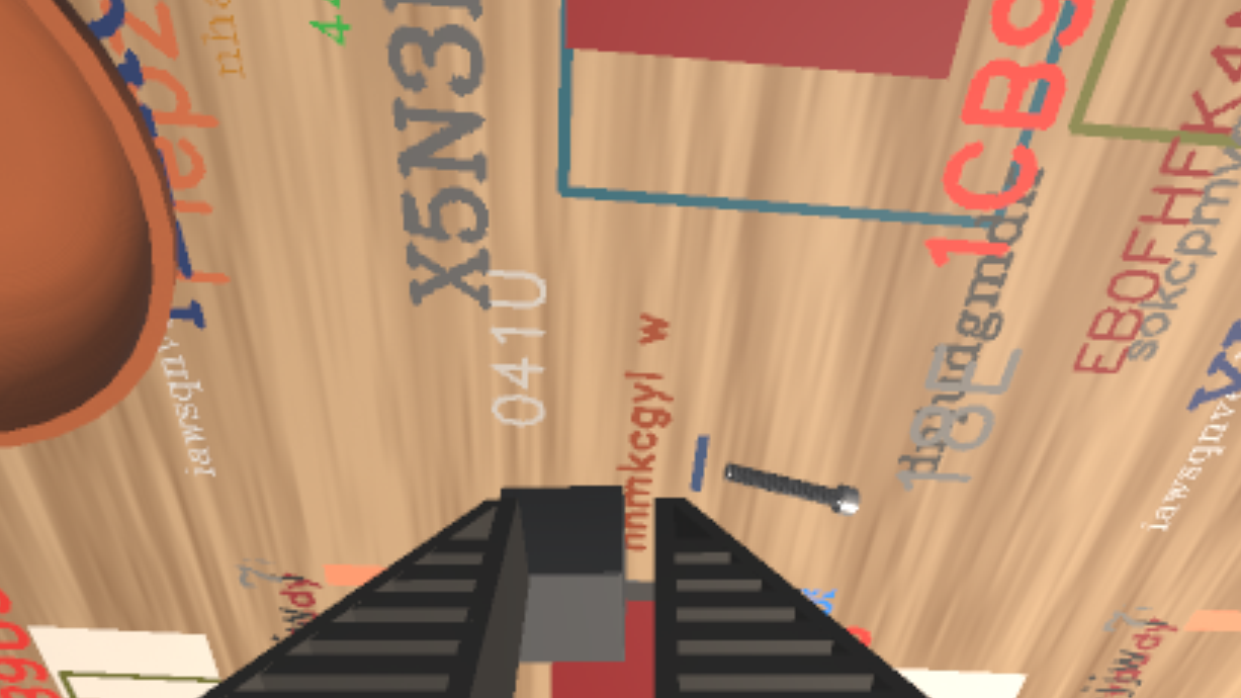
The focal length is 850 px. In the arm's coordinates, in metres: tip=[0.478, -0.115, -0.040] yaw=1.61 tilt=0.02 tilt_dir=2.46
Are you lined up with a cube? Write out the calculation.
Cube: at (574, 572)
Spot straight below the gripper: (603, 348)
Error right in the picture ~ -0.005 m
Error up in the picture ~ -0.034 m
Picture right, in the arm's axes = (cos(yaw), sin(yaw)) = (cos(1.61), sin(1.61)) = (-0.039, 0.999)
Picture up, in the arm's axes = (-sin(yaw), cos(yaw)) = (-0.999, -0.039)
Move = error right * picture right + error up * picture up = -0.005 * (-0.039, 0.999) + (-0.034) * (-0.999, -0.039) = (0.034, -0.004) m
Goal = tip + move = (0.478, -0.115) + (0.034, -0.004) = (0.512, -0.119) m
Length of the move = sqrt(0.034**2 + (-0.004)**2) = 0.034 m
Lined up (within 0.02 m)? 0.034 >= 0.02, so no
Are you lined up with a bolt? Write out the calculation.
Bolt: at (796, 487)
Spot straight below the gripper: (603, 348)
Error right in the picture ~ 0.039 m
Error up in the picture ~ -0.032 m
Picture right, in the arm's axes = (cos(yaw), sin(yaw)) = (cos(1.61), sin(1.61)) = (-0.039, 0.999)
Picture up, in the arm's axes = (-sin(yaw), cos(yaw)) = (-0.999, -0.039)
Move = error right * picture right + error up * picture up = 0.039 * (-0.039, 0.999) + (-0.032) * (-0.999, -0.039) = (0.030, 0.040) m
Goal = tip + move = (0.478, -0.115) + (0.030, 0.040) = (0.508, -0.075) m
Length of the move = sqrt(0.030**2 + 0.040**2) = 0.050 m
Lined up (within 0.02 m)? 0.050 >= 0.02, so no
